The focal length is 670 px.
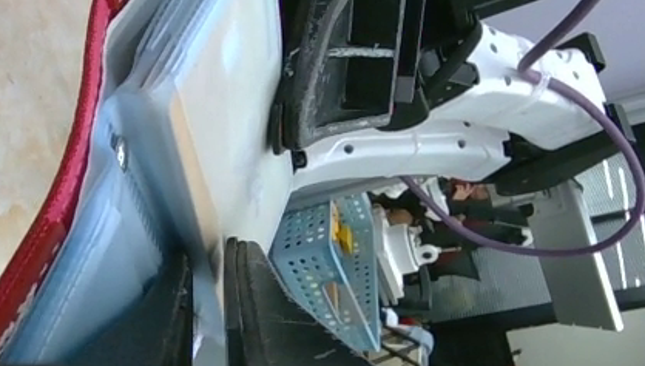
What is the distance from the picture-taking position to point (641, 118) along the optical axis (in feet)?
2.72

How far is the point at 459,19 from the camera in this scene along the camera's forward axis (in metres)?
0.34

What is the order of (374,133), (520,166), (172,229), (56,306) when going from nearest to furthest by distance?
(56,306) → (172,229) → (374,133) → (520,166)

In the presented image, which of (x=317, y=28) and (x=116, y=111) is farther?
(x=317, y=28)

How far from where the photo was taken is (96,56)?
0.345 feet

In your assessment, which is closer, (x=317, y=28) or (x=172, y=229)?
(x=172, y=229)

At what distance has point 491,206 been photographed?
141.8 centimetres

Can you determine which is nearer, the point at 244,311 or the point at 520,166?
the point at 244,311

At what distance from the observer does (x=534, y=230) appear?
3.754 feet

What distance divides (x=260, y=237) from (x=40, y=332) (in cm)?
9.2

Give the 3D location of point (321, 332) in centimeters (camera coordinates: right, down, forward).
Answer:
(0.0, 2.2, 9.9)

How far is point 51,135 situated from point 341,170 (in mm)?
221

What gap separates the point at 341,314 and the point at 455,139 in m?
0.42

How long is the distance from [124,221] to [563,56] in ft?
1.51

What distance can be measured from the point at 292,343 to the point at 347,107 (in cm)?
14.6

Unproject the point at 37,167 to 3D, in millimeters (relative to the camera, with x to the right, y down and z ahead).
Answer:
(-199, -11, 443)

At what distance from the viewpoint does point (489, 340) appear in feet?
17.22

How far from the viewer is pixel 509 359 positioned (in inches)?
207.89

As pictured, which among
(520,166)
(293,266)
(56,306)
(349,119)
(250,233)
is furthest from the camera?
(293,266)

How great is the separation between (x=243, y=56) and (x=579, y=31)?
72.1cm

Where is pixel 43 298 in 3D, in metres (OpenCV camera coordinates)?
(-0.040, 0.017, 0.091)

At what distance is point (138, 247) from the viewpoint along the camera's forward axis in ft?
0.39

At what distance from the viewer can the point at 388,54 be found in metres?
0.23
